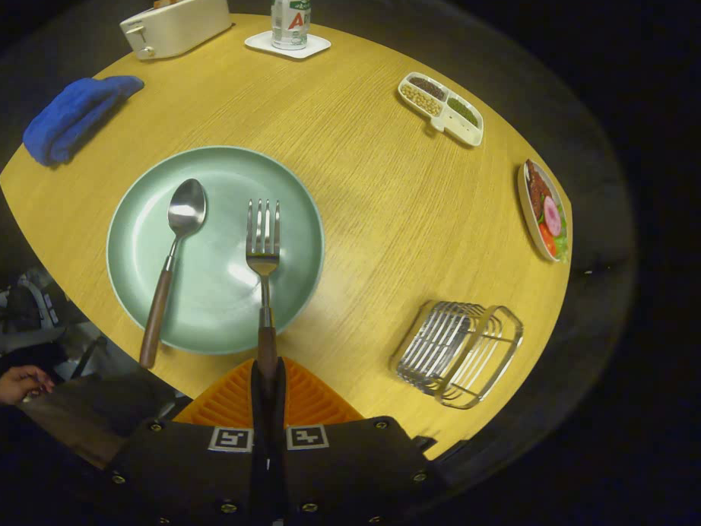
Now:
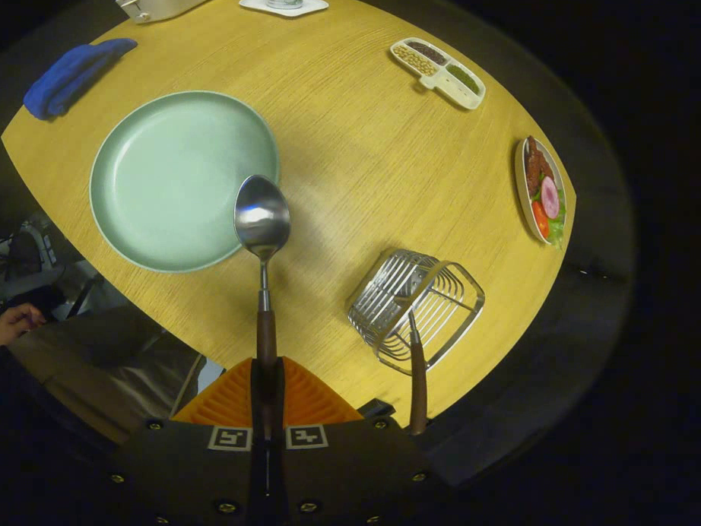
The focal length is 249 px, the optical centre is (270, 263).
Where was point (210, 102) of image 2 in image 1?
[235, 158]
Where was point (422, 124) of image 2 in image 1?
[439, 171]
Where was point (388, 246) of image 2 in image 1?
[425, 300]
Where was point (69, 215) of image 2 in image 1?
[80, 279]
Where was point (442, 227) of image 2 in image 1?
[468, 272]
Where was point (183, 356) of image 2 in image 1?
hidden
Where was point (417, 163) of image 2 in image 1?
[441, 213]
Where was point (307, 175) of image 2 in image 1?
[346, 240]
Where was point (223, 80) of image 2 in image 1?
[244, 134]
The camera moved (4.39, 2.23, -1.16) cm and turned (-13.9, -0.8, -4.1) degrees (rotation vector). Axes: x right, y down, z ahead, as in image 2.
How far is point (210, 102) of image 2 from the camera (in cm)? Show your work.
Same point in image 1: (235, 158)
Lens distortion: too large to triangulate
Depth by eye ≈ 20.5 cm
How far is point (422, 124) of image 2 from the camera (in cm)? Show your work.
Same point in image 1: (439, 171)
Lens distortion: too large to triangulate
Depth by eye ≈ 21.5 cm
